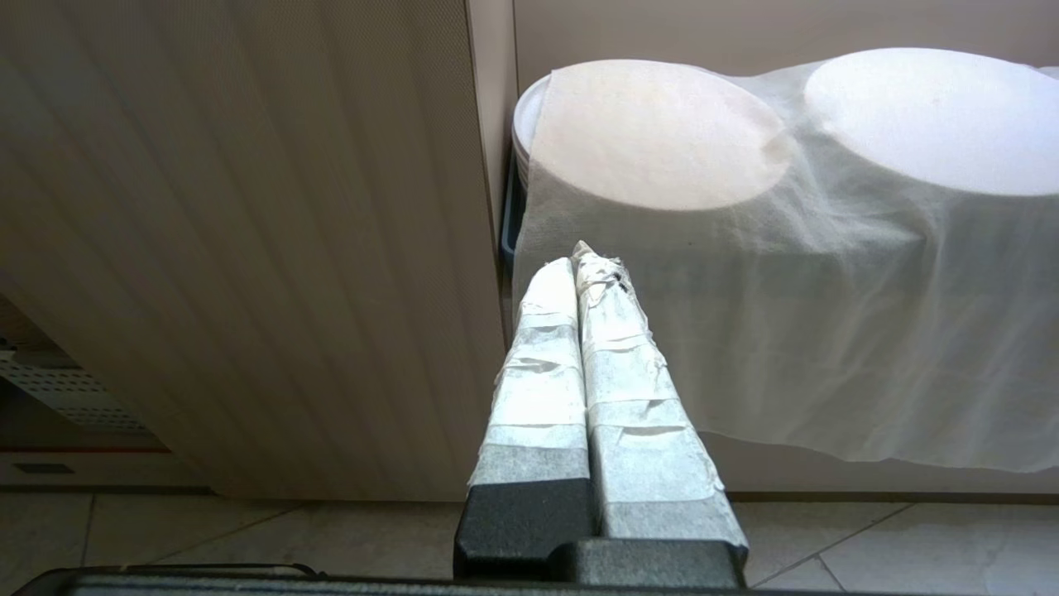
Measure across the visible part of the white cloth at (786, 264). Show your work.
True size ≈ 36.5 cm
Endpoints: (786, 69), (786, 444)
Size in the image = 444 - 69 = 375 px
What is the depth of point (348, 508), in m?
0.712
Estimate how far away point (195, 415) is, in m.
0.551
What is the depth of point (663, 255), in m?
0.391
